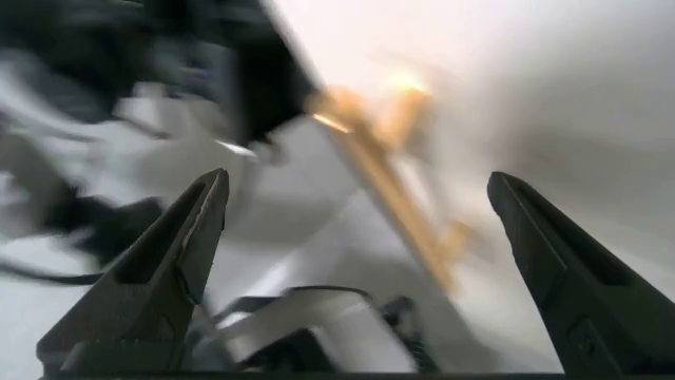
Question: distance between pixel (328, 246) and pixel (257, 272) in cm? Tell me briefly.
Answer: Straight-line distance, pixel (328, 246) to pixel (257, 272): 20.6 cm.

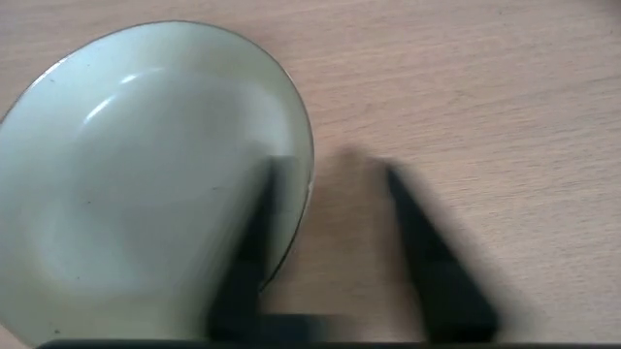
Question: distance between pixel (193, 252) and pixel (163, 165) in cm? Tell me briefly.
Answer: Straight-line distance, pixel (193, 252) to pixel (163, 165): 4.8 cm.

